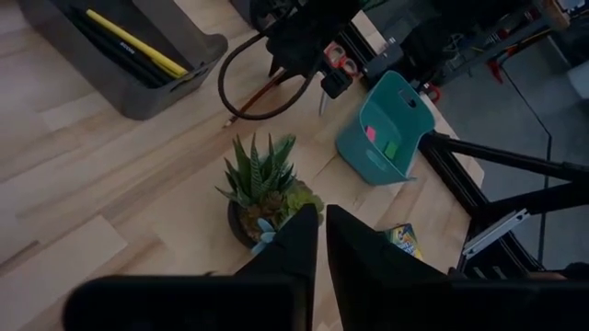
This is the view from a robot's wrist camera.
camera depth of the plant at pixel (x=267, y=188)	29.8 centimetres
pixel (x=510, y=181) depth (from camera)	286.3 centimetres
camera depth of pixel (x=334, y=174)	49.4 centimetres
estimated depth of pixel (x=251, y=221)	29.8 centimetres
